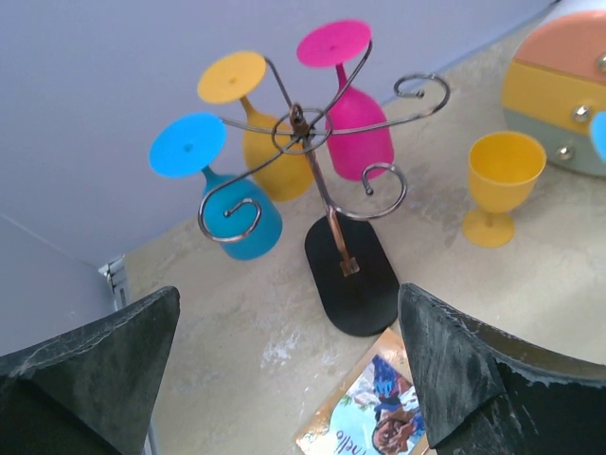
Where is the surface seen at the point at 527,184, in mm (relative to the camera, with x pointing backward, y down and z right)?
(-421, -53, 254)

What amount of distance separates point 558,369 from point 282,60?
2.160 ft

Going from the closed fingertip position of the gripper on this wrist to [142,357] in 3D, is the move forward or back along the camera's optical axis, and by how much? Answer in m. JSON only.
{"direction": "back", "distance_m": 0.035}

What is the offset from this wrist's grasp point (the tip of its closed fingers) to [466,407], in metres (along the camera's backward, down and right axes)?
(0.061, 0.017, 0.046)

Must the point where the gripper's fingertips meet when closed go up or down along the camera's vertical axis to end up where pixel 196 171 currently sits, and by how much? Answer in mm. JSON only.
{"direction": "up", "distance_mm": 75}

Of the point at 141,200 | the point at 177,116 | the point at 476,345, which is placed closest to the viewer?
the point at 476,345

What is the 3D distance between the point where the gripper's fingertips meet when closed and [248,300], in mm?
494

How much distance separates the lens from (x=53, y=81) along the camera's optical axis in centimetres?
50.2

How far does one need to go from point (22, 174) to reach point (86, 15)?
0.266 m

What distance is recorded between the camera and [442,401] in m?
0.102

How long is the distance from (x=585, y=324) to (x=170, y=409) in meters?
0.601

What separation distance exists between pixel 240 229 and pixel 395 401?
0.998 ft

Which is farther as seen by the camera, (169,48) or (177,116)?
(177,116)

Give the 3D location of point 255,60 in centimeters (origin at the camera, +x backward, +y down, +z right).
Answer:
(-37.2, -17.3, -5.3)

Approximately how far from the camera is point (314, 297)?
59.5cm

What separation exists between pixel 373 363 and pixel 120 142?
0.527 meters

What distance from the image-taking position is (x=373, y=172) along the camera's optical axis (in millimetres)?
464

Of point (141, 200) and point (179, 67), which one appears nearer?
point (179, 67)

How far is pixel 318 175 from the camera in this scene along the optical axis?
400 mm

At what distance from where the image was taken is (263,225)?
0.421m

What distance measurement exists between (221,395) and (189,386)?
0.191ft

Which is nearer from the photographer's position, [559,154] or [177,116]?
[559,154]

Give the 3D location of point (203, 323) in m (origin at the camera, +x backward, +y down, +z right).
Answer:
(-0.626, 0.158, -0.178)

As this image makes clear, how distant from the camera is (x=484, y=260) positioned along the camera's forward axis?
553 millimetres

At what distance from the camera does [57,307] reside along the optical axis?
58.9 centimetres

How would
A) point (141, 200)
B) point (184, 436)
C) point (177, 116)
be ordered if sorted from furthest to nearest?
point (141, 200) → point (177, 116) → point (184, 436)

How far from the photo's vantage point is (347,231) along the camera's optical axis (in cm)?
62.1
